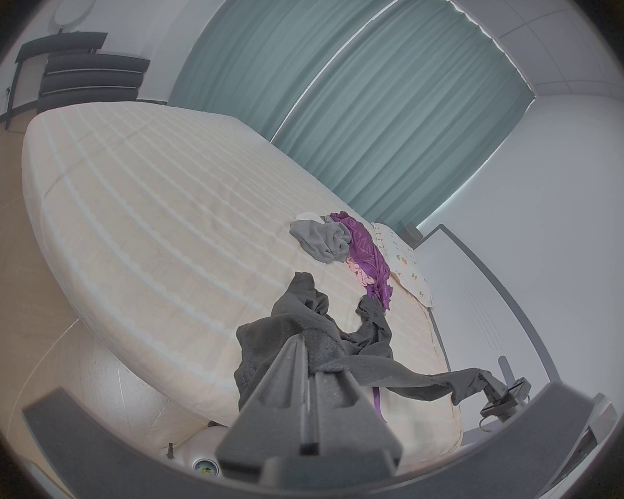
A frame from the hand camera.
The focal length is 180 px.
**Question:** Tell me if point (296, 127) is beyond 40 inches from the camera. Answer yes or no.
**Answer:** yes

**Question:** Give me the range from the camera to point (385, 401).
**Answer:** 34.3 centimetres

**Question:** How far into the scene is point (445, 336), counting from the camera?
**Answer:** 75.7 centimetres

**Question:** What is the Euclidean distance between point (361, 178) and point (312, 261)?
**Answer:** 135.2 centimetres

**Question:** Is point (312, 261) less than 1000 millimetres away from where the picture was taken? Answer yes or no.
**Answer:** yes

